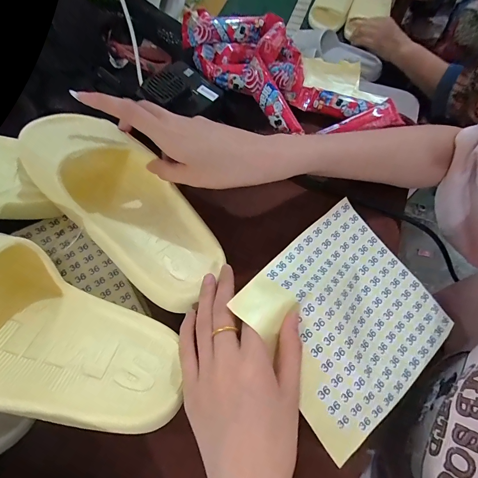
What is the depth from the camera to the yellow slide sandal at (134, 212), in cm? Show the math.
Edges: (26, 125), (197, 299)
Physical size parallel to the image plane ~ 22.2 cm
Apparent size = sqrt((197 - 26)**2 + (299 - 125)**2) = 244 px
Focal length ~ 300 px
Depth = focal length * physical size / apparent size = 300 * 22.2 / 244 = 27.3 cm
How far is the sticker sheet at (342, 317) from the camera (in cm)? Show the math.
Edges: (273, 258), (399, 401)
Physical size parallel to the image plane ~ 16.5 cm
Apparent size = sqrt((399 - 273)**2 + (401 - 258)**2) = 191 px
Depth = focal length * physical size / apparent size = 300 * 16.5 / 191 = 25.9 cm
